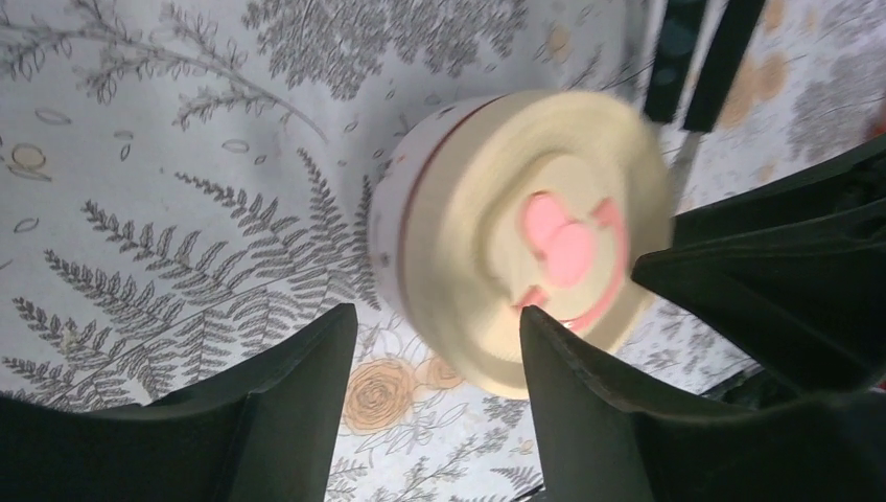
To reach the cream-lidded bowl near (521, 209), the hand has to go right.
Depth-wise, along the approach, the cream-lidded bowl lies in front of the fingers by 25 millimetres.
